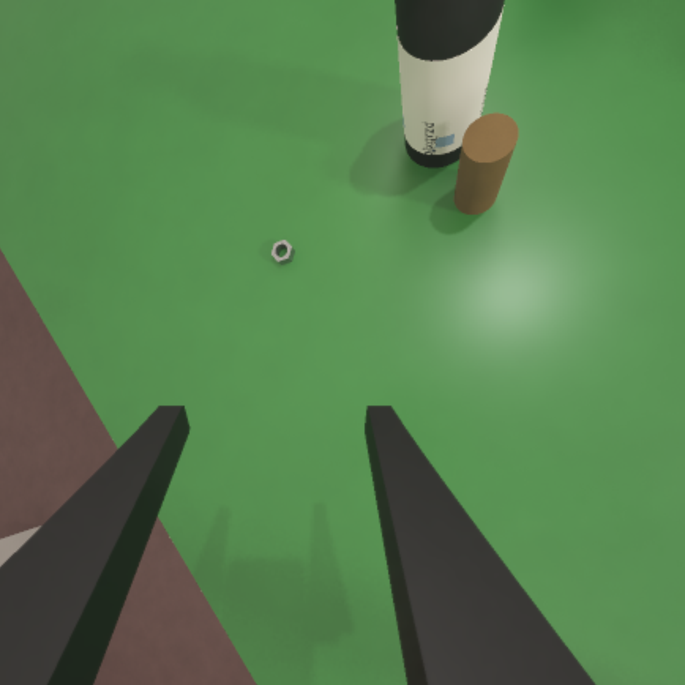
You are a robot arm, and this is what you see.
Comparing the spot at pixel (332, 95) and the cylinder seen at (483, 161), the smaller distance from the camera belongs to the cylinder seen at (483, 161).
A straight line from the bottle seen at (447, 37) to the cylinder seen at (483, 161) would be 59 millimeters long.
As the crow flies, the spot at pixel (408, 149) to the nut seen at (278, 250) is 120 millimeters.
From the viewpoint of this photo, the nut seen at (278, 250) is 297 millimeters away.
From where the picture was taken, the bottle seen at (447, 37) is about 188 millimeters away.
